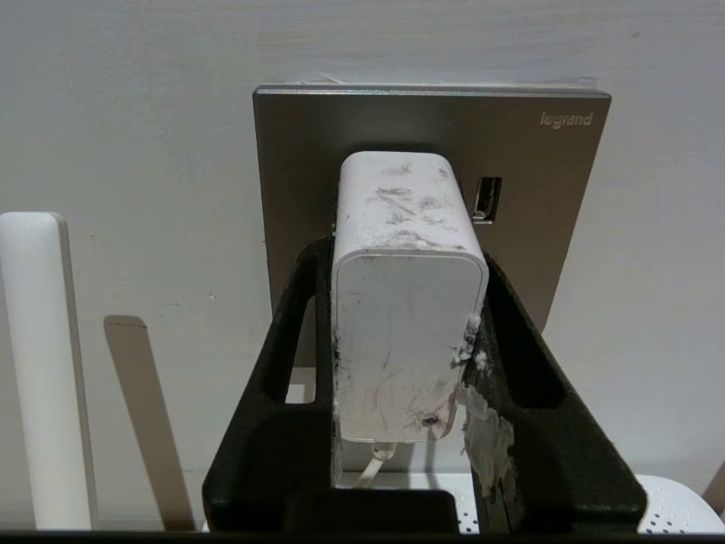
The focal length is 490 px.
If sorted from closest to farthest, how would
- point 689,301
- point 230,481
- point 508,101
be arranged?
point 230,481, point 508,101, point 689,301

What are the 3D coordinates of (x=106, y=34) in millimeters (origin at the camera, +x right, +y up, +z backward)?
(-64, 59, -121)

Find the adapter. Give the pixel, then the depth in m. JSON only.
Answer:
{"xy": [404, 302], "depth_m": 0.098}

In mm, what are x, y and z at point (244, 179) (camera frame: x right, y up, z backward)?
(-34, 27, -141)

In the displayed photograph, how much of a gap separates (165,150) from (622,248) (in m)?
0.141

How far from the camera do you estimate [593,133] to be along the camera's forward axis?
12.9 cm

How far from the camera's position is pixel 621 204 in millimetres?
147

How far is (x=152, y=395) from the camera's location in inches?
7.27

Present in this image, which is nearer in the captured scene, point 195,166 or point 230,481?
point 230,481

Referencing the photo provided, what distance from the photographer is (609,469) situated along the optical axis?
70mm

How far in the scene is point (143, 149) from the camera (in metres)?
0.136

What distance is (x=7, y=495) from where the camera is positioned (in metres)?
0.215

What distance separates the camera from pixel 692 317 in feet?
0.560

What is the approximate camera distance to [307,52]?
124 millimetres

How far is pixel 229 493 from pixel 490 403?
0.157ft

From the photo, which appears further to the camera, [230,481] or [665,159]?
[665,159]

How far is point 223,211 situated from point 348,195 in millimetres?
52

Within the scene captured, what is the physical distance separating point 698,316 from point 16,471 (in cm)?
27.8

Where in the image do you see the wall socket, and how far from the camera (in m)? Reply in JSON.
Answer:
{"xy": [433, 122], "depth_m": 0.126}
